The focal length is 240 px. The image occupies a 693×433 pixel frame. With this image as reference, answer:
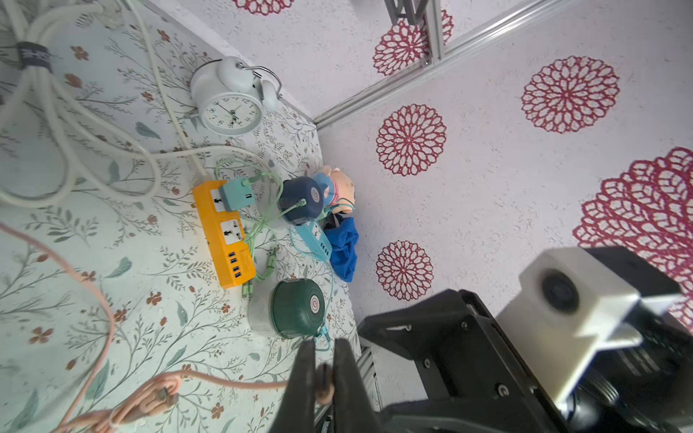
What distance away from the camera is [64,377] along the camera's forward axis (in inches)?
8.58

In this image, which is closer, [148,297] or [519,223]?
[148,297]

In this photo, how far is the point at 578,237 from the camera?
0.565 m

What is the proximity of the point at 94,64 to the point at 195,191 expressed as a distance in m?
0.180

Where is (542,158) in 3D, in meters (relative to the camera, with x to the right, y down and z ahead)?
(0.529, -0.130, 0.600)

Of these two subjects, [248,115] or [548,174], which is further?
[548,174]

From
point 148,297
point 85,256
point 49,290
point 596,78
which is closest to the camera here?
point 49,290

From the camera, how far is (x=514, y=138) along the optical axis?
0.627 metres

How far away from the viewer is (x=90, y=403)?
0.747 feet

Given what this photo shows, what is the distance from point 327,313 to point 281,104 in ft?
1.702

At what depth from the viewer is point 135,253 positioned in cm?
28.7

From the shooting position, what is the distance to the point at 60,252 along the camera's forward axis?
234mm

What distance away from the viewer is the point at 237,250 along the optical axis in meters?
0.378

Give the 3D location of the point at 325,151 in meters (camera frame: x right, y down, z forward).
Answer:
(-0.017, -0.209, 0.858)

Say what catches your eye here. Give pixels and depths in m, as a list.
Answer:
- navy blue grinder (296, 197): 0.450 m
- orange power strip (225, 232): 0.368 m
- dark green grinder (296, 307): 0.363 m
- blue strip (316, 240): 0.583 m
- alarm clock (230, 109): 0.375 m

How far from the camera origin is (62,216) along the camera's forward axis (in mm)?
241

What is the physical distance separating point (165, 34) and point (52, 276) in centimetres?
36.8

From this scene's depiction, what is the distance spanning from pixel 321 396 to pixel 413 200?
2.359 ft
